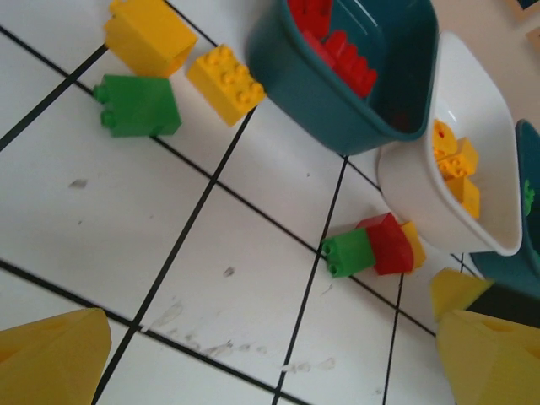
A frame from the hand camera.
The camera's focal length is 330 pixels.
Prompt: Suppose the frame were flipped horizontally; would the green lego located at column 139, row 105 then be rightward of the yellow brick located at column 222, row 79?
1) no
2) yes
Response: 2) yes

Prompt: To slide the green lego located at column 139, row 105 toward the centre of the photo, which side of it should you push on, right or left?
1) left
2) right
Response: 1) left

